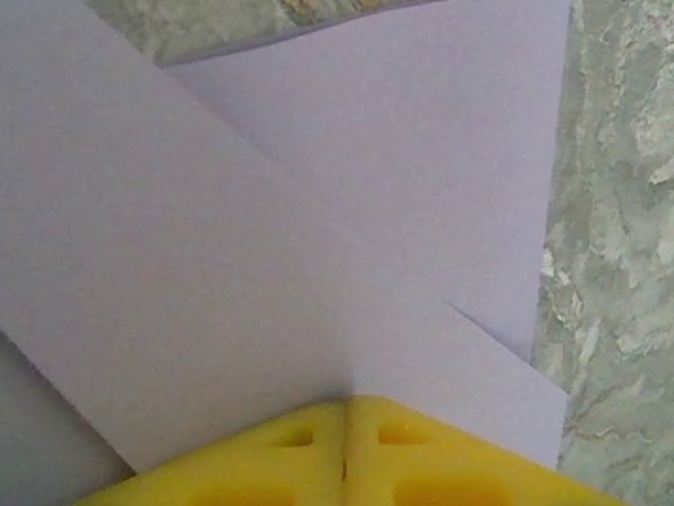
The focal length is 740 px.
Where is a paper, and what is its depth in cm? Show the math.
Pixel: (160, 269)
Edges: (102, 435), (304, 189)
Size in pixels = sqrt((304 - 102)^2 + (435 - 189)^2) = 318 px
Actual size: about 2.9 cm
Depth = focal length * actual size / size in pixels = 740 * 2.9 / 318 = 6.7 cm
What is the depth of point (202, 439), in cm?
7.5
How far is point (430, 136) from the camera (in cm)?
8.6
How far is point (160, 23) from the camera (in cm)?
6.1
